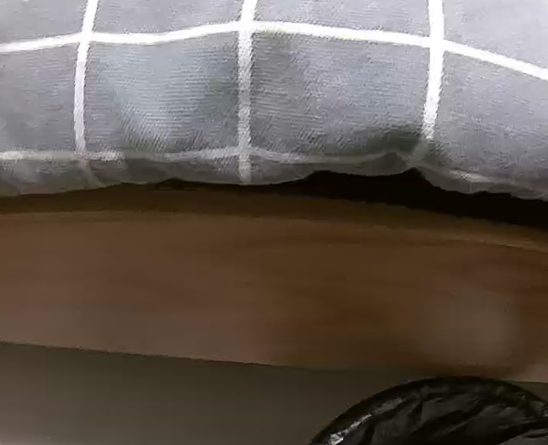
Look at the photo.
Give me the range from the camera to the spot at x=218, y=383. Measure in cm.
Around 56.8 centimetres
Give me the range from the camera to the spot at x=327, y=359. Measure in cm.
Around 30.8 centimetres
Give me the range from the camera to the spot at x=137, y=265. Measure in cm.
Around 22.5 centimetres
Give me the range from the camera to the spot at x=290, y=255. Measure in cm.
Around 21.0 centimetres
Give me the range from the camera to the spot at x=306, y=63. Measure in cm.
Around 12.3 centimetres
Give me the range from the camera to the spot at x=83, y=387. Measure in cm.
Around 56.3 centimetres
